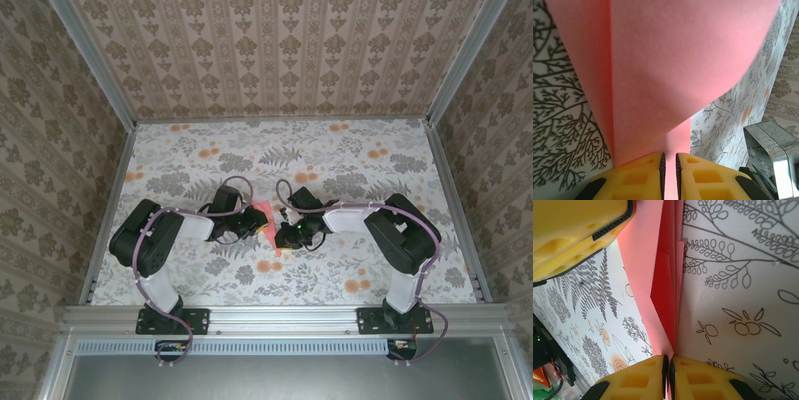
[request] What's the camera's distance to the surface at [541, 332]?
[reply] Approx. 33.9 centimeters.
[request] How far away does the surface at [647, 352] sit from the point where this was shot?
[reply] Approx. 10.7 centimeters.
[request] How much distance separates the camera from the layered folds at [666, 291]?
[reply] Approx. 7.3 centimeters.
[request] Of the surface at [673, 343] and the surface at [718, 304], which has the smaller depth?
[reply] The surface at [718, 304].
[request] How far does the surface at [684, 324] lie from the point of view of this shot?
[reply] Approx. 7.7 centimeters.
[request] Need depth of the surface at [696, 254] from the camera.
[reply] Approx. 6.1 centimeters.
